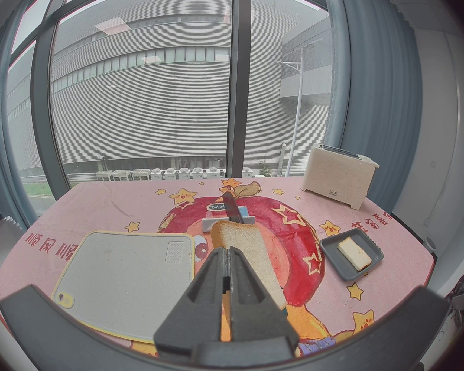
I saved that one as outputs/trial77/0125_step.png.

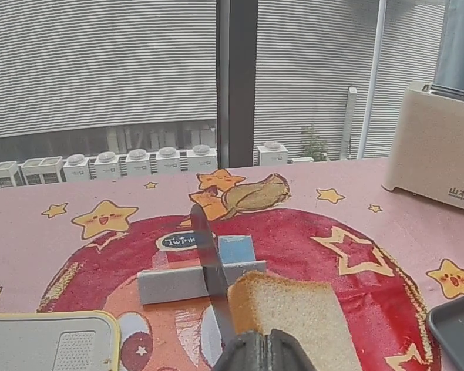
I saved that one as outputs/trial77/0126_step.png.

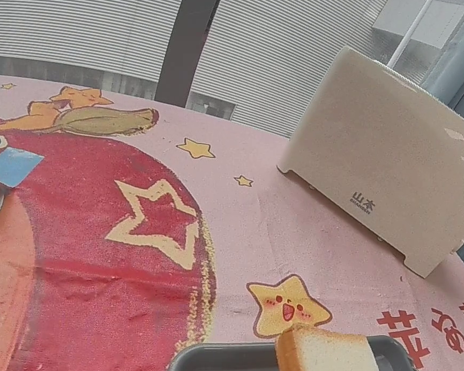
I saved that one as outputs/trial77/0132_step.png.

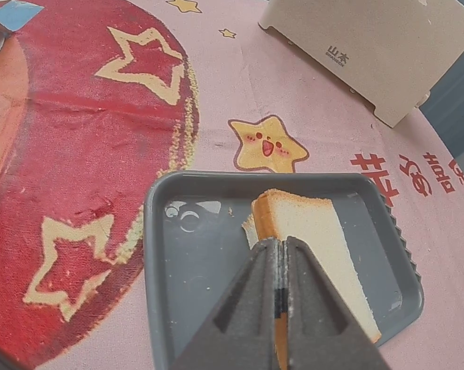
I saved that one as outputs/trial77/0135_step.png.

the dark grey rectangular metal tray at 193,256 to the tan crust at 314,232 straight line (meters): 0.055
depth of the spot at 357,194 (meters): 0.173
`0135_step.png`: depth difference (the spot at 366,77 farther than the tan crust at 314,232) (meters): 0.131
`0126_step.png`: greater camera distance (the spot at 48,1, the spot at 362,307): spot at 48,1
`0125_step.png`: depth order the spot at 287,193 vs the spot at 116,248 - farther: spot at 287,193
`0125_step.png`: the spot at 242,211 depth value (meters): 0.381
